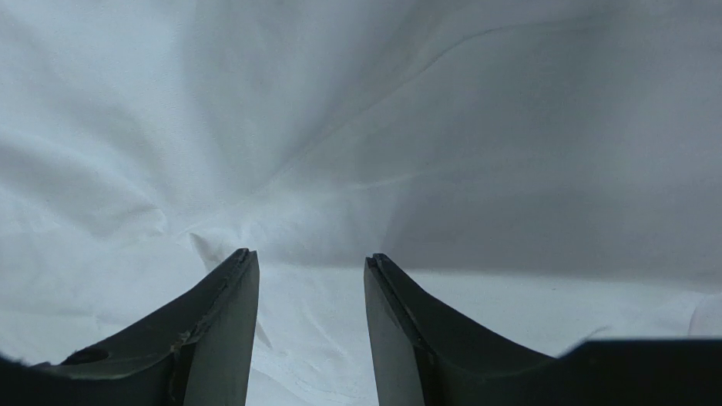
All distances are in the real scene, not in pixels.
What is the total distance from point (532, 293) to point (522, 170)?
0.159ft

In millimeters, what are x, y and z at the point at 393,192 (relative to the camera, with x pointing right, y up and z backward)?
(9, 3, -154)

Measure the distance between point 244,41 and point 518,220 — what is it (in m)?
0.093

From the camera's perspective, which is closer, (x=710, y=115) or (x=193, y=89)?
(x=710, y=115)

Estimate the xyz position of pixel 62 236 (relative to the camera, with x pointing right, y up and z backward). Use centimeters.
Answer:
(-15.0, -1.7, -23.5)

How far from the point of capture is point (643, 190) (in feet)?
0.429

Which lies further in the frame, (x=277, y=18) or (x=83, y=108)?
(x=83, y=108)

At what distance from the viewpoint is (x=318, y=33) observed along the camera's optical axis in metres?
0.128

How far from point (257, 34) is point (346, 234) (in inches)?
2.86

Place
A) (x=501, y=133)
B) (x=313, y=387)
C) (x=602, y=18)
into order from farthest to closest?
(x=313, y=387) → (x=501, y=133) → (x=602, y=18)

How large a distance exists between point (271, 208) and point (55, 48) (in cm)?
9.0

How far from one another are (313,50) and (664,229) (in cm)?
10.2

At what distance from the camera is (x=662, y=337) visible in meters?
0.160

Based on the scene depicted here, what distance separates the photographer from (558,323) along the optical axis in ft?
0.559

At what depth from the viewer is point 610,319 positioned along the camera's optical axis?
162mm

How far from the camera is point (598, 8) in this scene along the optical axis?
0.107 m

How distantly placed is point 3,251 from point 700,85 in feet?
1.057

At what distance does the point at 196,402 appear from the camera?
0.076 meters

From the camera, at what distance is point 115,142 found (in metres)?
0.177

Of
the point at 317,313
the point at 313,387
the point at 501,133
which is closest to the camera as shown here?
the point at 501,133

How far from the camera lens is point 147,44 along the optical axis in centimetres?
14.5

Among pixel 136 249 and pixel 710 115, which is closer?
pixel 710 115

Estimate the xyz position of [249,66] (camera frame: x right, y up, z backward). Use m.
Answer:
(-0.032, 0.039, -0.140)
